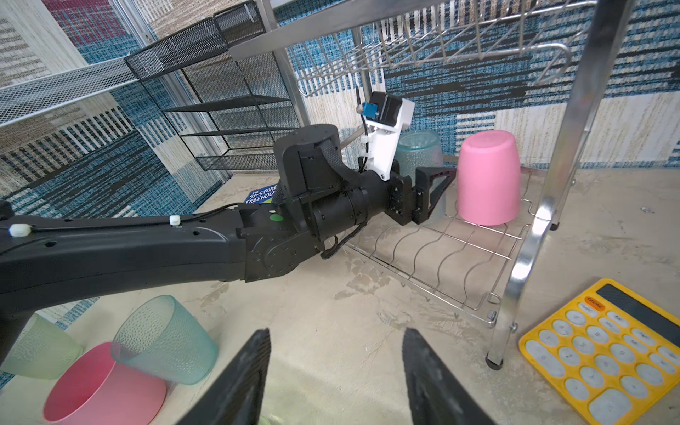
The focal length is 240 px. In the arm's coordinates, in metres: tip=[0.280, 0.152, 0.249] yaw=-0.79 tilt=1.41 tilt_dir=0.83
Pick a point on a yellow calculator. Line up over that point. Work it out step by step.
Yellow calculator: pixel (607, 349)
Going straight down, the gripper lands: below the image
Error right in the image ≈ 0.222 m
Error up in the image ≈ 0.068 m
Image right, in the arm's axes = (cos(yaw), sin(yaw)) = (cos(-0.79), sin(-0.79)) = (0.704, -0.710)
Image up, in the arm's axes = (-sin(yaw), cos(yaw)) = (0.710, 0.704)
Move = error right × image right + error up × image up = 0.222 × (0.704, -0.710) + 0.068 × (0.710, 0.704) = (0.205, -0.110) m
New position = tip + move = (0.280, 0.152) + (0.205, -0.110) = (0.485, 0.042) m
Distance to move = √(0.205² + (-0.110)²) = 0.233 m
Lined up to begin with (within 0.02 m)? 0.233 ≥ 0.02, so no
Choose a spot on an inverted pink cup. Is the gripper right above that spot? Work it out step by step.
Inverted pink cup: pixel (489, 176)
Going straight down, the gripper lands: below the image
Error right in the image ≈ 0.174 m
Error up in the image ≈ 0.216 m
Image right, in the arm's axes = (cos(yaw), sin(yaw)) = (cos(-0.79), sin(-0.79)) = (0.704, -0.710)
Image up, in the arm's axes = (-sin(yaw), cos(yaw)) = (0.710, 0.704)
Move = error right × image right + error up × image up = 0.174 × (0.704, -0.710) + 0.216 × (0.710, 0.704) = (0.276, 0.029) m
New position = tip + move = (0.280, 0.152) + (0.276, 0.029) = (0.556, 0.181) m
Distance to move = √(0.276² + 0.029²) = 0.278 m
Lined up (within 0.02 m)? 0.278 ≥ 0.02, so no
